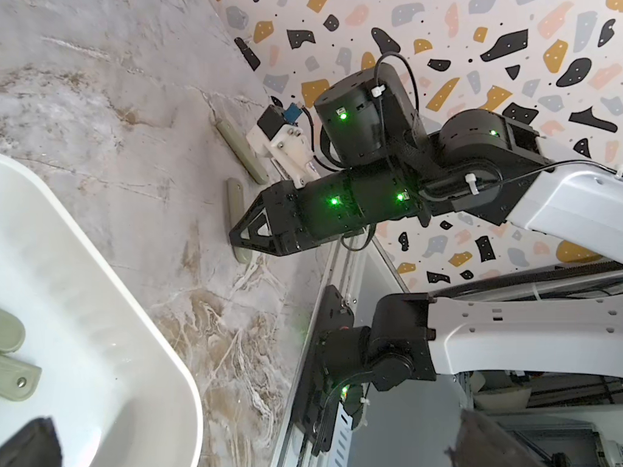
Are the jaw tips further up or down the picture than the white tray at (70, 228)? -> Down
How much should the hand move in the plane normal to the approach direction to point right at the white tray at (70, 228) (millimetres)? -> Left by 118mm, then down by 42mm
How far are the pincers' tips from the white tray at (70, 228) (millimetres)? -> About 205mm
